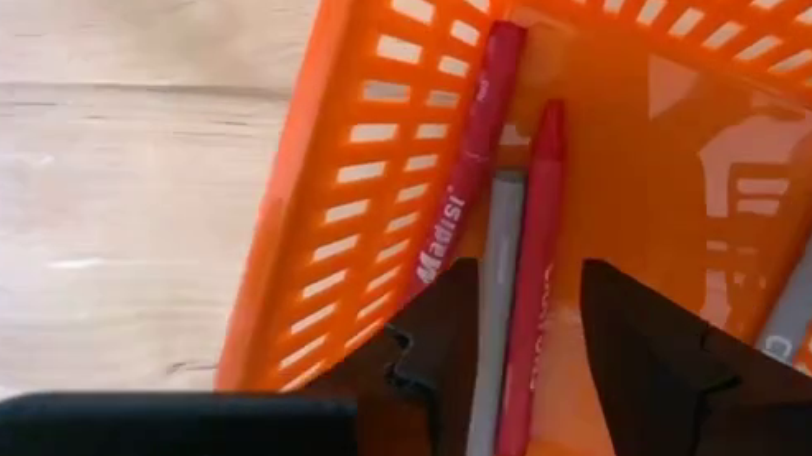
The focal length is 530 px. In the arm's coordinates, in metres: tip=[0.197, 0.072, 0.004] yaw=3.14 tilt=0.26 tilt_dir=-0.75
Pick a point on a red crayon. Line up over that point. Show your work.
Red crayon: at (542, 216)
Spot straight below the gripper: (542, 263)
Gap right in the image ~ 0.000 m
Gap up in the image ~ 0.010 m
Image right, in the arm's axes = (cos(yaw), sin(yaw)) = (cos(3.14), sin(3.14)) = (-1.000, 0.002)
Image up, in the arm's axes = (-sin(yaw), cos(yaw)) = (-0.002, -1.000)
Move = gap right * image right + gap up * image up = 0.000 * (-1.000, 0.002) + 0.010 * (-0.002, -1.000) = (0.000, -0.010) m
New position = tip + move = (0.197, 0.072) + (0.000, -0.010) = (0.197, 0.062) m
Length of the move = sqrt(0.000**2 + (-0.010)**2) = 0.010 m
Lined up to begin with (within 0.02 m)? 0.010 < 0.02, so yes
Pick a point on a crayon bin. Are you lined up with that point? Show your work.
Crayon bin: at (773, 25)
Spot straight below the gripper: (542, 263)
Gap right in the image ~ 0.039 m
Gap up in the image ~ 0.048 m
Image right, in the arm's axes = (cos(yaw), sin(yaw)) = (cos(3.14), sin(3.14)) = (-1.000, 0.002)
Image up, in the arm's axes = (-sin(yaw), cos(yaw)) = (-0.002, -1.000)
Move = gap right * image right + gap up * image up = 0.039 * (-1.000, 0.002) + 0.048 * (-0.002, -1.000) = (-0.039, -0.048) m
New position = tip + move = (0.197, 0.072) + (-0.039, -0.048) = (0.158, 0.024) m
Length of the move = sqrt((-0.039)**2 + (-0.048)**2) = 0.062 m
Lined up (within 0.02 m)? 0.062 >= 0.02, so no
